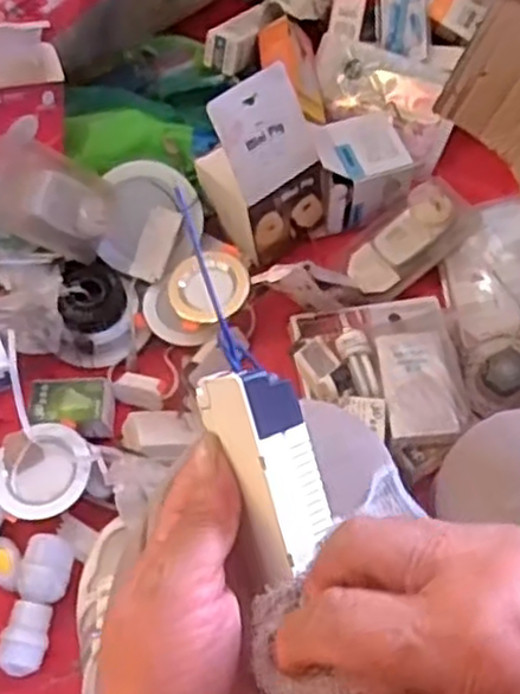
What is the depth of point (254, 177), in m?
0.889
